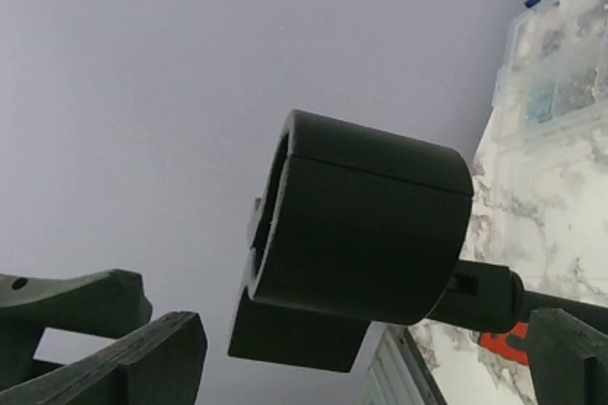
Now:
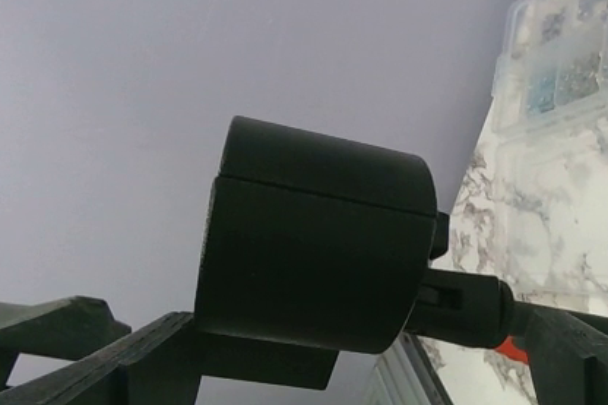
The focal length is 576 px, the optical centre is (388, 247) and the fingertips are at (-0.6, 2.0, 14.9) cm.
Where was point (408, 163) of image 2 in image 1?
[446, 152]
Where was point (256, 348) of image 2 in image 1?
[292, 327]
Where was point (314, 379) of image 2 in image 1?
[338, 362]
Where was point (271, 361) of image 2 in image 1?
[299, 344]
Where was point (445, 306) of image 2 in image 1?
[462, 292]
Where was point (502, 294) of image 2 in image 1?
[513, 283]
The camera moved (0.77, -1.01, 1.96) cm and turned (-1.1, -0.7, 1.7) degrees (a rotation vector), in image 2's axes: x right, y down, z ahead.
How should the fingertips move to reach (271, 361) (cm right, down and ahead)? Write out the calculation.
In image 1: (299, 344)
Lens distortion: small
With the camera's turn undone = (299, 344) rotated by (1.1, 0.7, -1.7) degrees = (309, 335)
Disparity in x = 309 - 271 = 38 px
Pixels from centre = 309 - 388 = -79 px
Depth = (focal length * move right - pixels from centre * move ahead) / disparity = (576 * 0.77 - (-79) * 1.96) / 38 = (443.52 - (-154.84)) / 38 = 598.36 / 38 = 15.7 cm
Right of the camera = (x - centre x) * depth / focal length = (271 - 388) * 15.7 / 576 = -3.2 cm
Down from the camera = (y - centre y) * depth / focal length = (361 - 247) * 15.7 / 576 = 3.1 cm
From the fingertips = (right, down, depth) - fingertips = (-3.2, 3.1, 15.7) - (-0.6, 2.0, 14.9) = (-2.6, 1.1, 0.8) cm
Between the fingers? maybe
